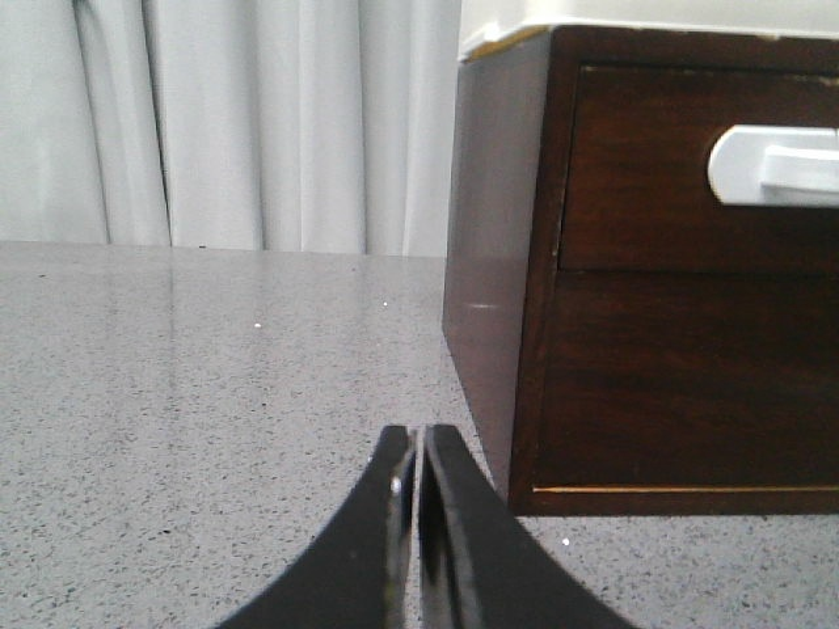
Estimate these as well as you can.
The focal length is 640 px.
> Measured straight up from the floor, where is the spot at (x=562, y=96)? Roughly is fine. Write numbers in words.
Nineteen centimetres
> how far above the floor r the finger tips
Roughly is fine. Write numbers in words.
Twelve centimetres
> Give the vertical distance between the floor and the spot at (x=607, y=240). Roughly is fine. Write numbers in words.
Thirteen centimetres
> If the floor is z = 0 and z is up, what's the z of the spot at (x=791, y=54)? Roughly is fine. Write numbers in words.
Twenty-one centimetres
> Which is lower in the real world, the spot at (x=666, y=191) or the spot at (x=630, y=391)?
The spot at (x=630, y=391)
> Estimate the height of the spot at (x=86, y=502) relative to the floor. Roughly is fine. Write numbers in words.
Zero centimetres
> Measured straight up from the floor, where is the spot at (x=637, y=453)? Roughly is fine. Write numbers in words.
Three centimetres
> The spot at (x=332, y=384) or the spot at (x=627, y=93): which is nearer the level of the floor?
The spot at (x=332, y=384)
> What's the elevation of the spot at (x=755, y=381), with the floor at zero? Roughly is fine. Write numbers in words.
Seven centimetres
